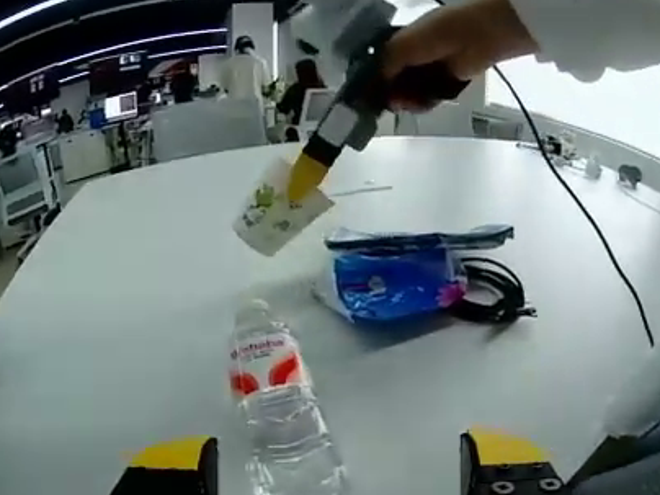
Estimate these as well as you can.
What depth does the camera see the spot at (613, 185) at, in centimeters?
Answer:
98.8 cm
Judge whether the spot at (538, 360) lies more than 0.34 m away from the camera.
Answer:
no
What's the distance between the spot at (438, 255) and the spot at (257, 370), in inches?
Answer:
9.0 in
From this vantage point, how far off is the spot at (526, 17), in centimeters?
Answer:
17.4 cm
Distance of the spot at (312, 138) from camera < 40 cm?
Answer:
yes
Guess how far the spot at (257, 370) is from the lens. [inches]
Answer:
7.6 in
